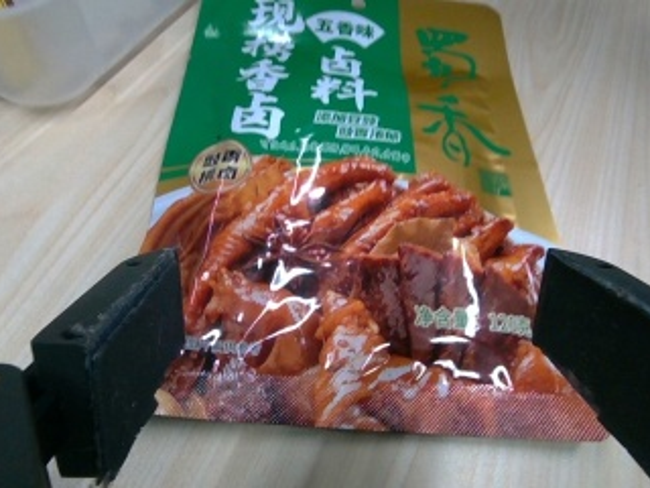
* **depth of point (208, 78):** 19.8cm.
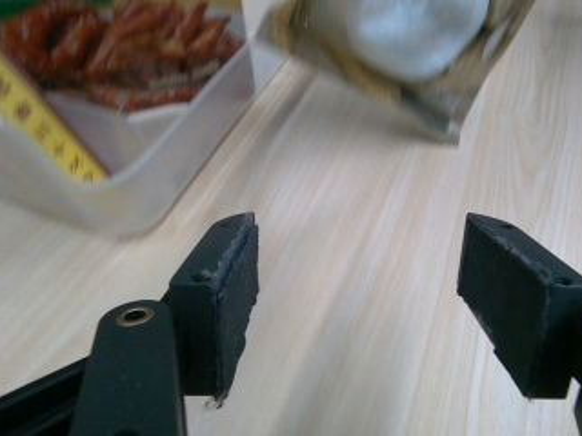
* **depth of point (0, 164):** 19.0cm.
